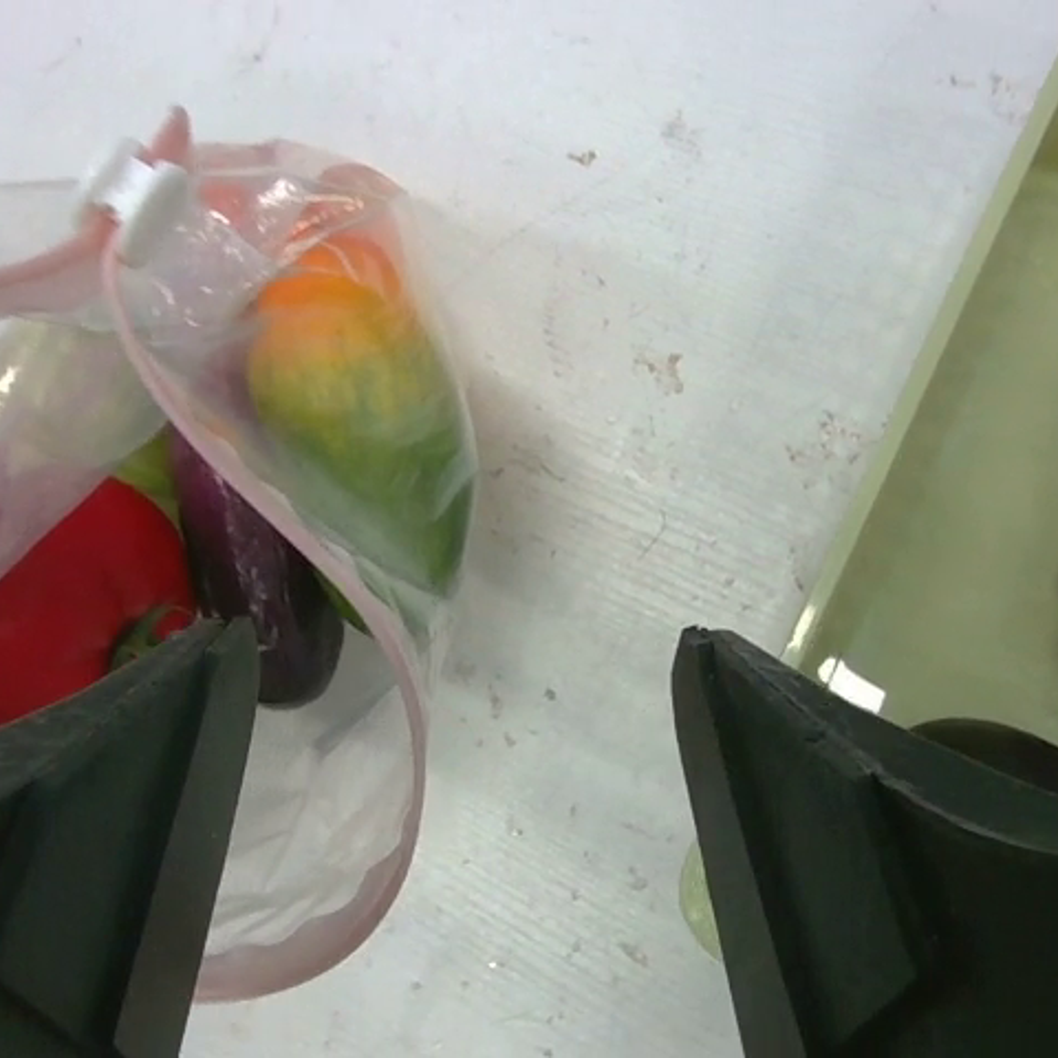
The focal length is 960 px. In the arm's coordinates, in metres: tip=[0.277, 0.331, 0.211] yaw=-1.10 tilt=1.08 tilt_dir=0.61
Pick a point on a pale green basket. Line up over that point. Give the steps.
Pale green basket: at (988, 441)
Where the gripper would land: (607, 681)
Gap right in the image ~ 0.134 m
Gap up in the image ~ 0.081 m
Image right, in the arm's axes = (cos(yaw), sin(yaw)) = (cos(-1.10), sin(-1.10)) = (0.454, -0.891)
Image up, in the arm's axes = (-sin(yaw), cos(yaw)) = (0.891, 0.454)
Move = gap right * image right + gap up * image up = 0.134 * (0.454, -0.891) + 0.081 * (0.891, 0.454) = (0.133, -0.083) m
Goal = tip + move = (0.277, 0.331) + (0.133, -0.083) = (0.410, 0.248) m
Length of the move = sqrt(0.133**2 + (-0.083)**2) = 0.157 m
Lined up to begin with (within 0.02 m)? 0.157 >= 0.02, so no
